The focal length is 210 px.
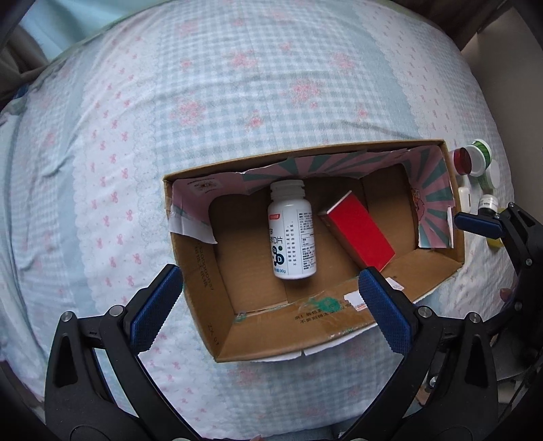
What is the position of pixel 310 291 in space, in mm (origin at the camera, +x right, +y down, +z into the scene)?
(49, 105, 246)

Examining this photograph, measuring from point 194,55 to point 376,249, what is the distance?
382 mm

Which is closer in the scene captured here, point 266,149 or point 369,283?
point 369,283

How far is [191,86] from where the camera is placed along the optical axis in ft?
0.81

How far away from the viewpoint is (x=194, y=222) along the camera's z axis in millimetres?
182

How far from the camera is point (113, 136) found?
0.772ft

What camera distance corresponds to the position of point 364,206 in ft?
0.85

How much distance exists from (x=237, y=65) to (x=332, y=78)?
143 mm

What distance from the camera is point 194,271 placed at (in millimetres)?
165

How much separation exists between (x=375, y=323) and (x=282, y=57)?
14.41 inches

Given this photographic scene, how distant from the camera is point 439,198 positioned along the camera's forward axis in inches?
8.02

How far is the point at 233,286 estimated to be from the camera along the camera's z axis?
0.773ft

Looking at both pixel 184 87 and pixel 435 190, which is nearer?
pixel 435 190

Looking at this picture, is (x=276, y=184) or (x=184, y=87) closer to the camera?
(x=276, y=184)

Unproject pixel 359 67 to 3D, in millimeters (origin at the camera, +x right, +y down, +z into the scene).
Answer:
(150, -239, 272)

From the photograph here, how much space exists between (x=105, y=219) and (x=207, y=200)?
167 millimetres

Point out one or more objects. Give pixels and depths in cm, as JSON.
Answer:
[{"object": "open cardboard box", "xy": [204, 278], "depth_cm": 18.1}, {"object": "checked floral bedspread", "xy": [238, 85], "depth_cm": 25.4}, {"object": "red box", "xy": [360, 234], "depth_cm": 21.8}, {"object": "white pill bottle", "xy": [293, 234], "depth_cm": 20.4}]

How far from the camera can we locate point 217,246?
236 mm
